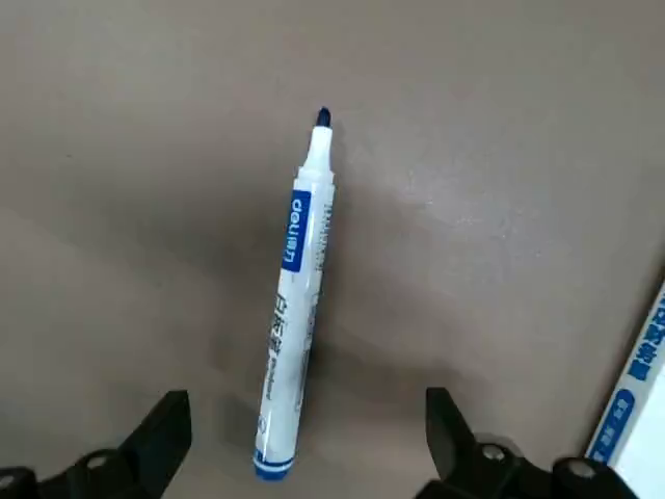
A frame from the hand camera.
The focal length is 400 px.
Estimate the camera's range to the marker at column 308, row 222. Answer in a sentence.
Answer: The marker sits about 138 mm away.
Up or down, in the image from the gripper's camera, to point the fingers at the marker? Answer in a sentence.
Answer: Shift up.
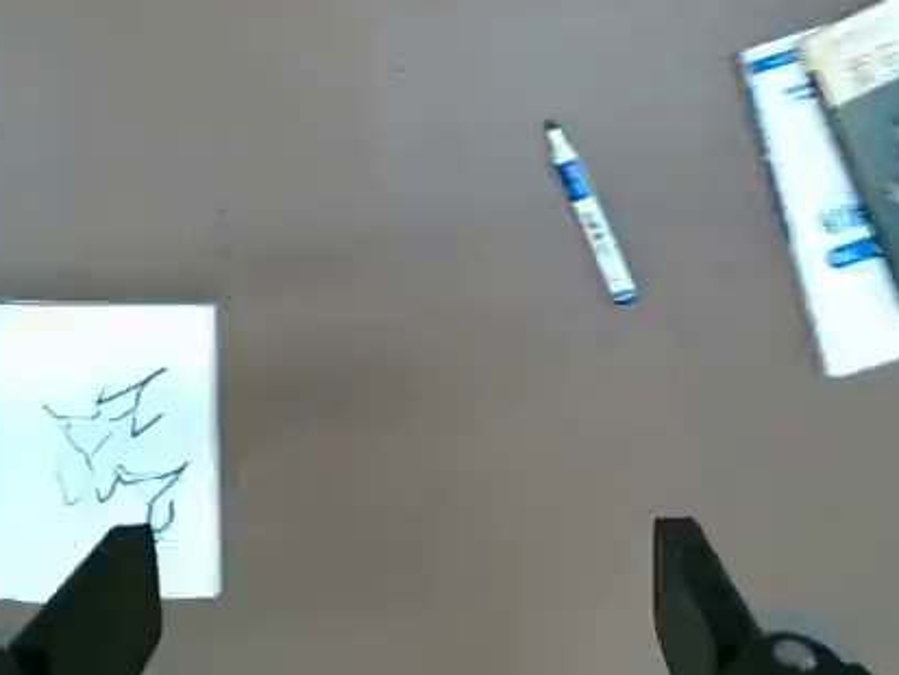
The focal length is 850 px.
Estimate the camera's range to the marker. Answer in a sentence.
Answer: The marker sits about 573 mm away.
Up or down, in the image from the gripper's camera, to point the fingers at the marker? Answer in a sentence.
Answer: Shift up.
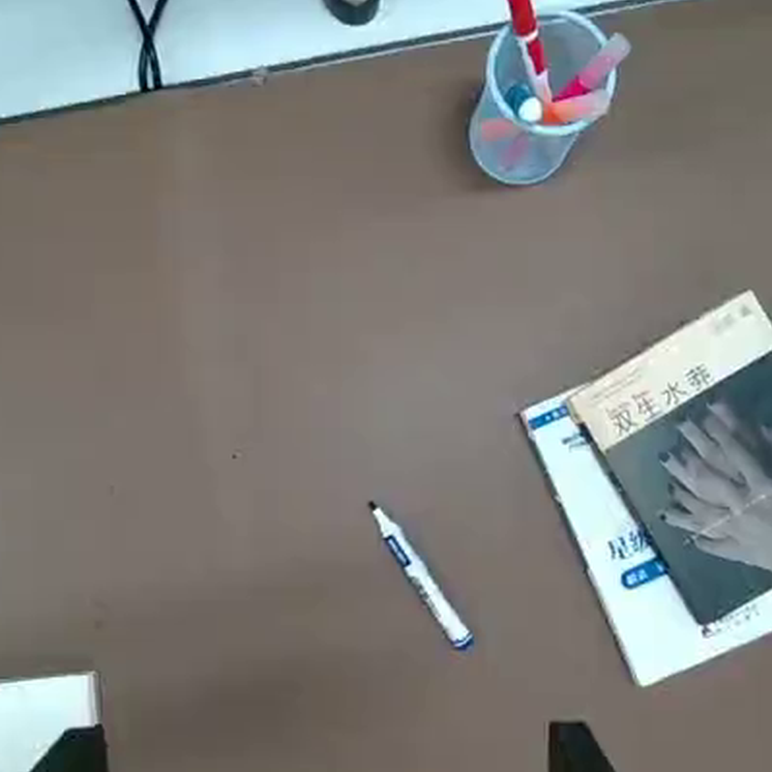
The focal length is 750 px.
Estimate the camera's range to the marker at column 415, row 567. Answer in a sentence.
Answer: The marker at column 415, row 567 sits about 589 mm away.
